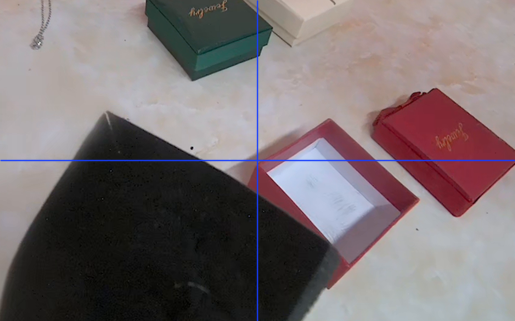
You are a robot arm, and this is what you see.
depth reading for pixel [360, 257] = 11.3 in
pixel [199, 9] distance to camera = 13.9 in
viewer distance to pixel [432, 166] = 13.5 in
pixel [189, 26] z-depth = 13.2 in
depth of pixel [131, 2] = 15.4 in
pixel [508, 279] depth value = 12.7 in
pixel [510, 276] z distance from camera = 12.8 in
